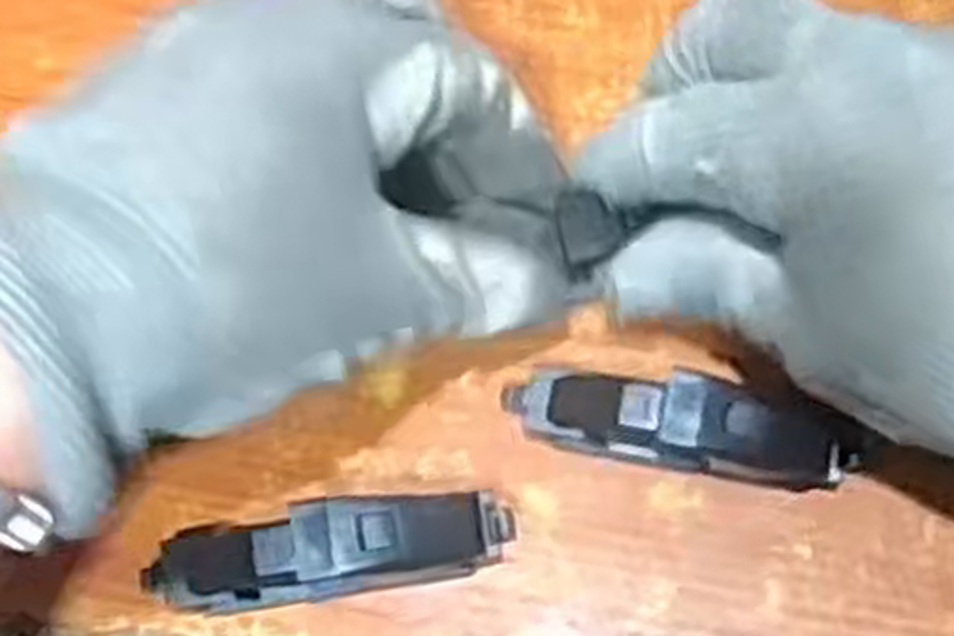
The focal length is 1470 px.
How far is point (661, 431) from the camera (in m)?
0.332
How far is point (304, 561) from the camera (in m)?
0.321
